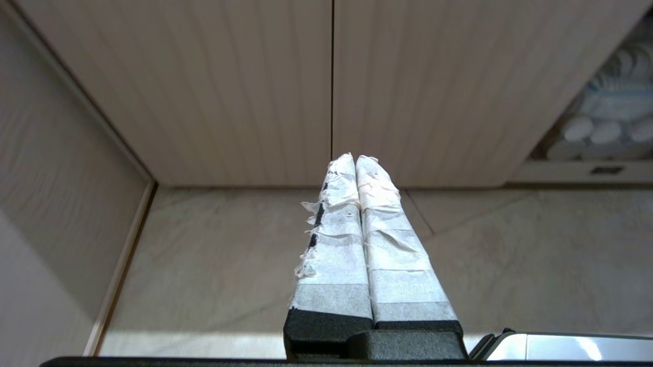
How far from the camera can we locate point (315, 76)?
53.1 centimetres

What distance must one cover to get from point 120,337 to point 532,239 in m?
0.936

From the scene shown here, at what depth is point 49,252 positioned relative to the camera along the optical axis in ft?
1.810

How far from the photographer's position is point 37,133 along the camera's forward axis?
0.527 meters

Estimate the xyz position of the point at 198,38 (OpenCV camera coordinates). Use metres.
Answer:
(-0.184, -0.214, 0.477)

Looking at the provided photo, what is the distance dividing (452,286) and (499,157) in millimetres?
297

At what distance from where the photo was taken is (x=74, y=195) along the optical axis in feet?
1.993

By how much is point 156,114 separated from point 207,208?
0.971 feet

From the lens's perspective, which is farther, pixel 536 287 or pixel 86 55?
pixel 536 287

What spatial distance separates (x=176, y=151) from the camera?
702 mm

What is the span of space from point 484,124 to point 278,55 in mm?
399

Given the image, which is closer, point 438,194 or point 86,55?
point 86,55

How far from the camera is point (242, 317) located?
69.1 cm

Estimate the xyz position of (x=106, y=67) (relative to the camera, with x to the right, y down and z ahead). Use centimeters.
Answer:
(-34.9, -19.0, 52.5)

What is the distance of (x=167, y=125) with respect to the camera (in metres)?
0.635

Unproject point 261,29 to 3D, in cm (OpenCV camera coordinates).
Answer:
(-9.1, -22.1, 46.5)

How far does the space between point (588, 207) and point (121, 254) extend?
1.126 m

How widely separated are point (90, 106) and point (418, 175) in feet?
2.257

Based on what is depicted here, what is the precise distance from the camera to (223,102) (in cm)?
58.0

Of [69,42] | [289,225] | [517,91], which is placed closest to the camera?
[69,42]

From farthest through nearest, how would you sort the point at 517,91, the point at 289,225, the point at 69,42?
the point at 289,225, the point at 517,91, the point at 69,42

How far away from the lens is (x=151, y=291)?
72.2cm
